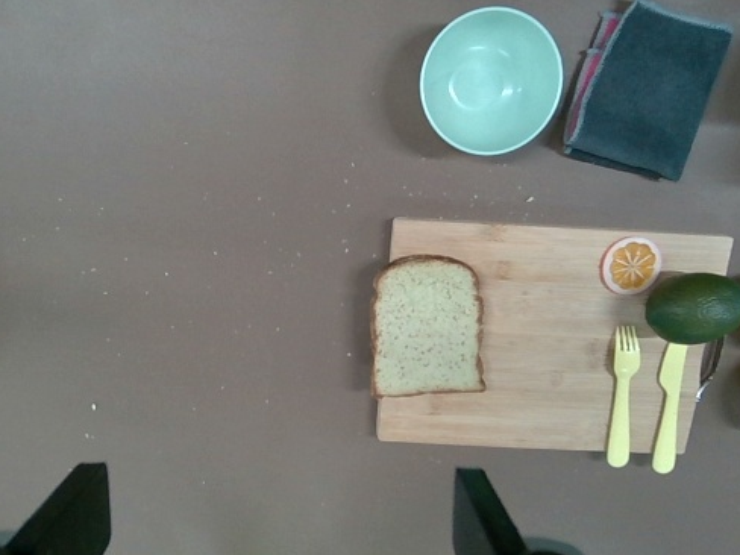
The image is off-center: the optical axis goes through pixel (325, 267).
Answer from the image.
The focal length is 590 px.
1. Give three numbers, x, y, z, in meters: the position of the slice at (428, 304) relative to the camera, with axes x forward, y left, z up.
(0.563, -0.099, -0.035)
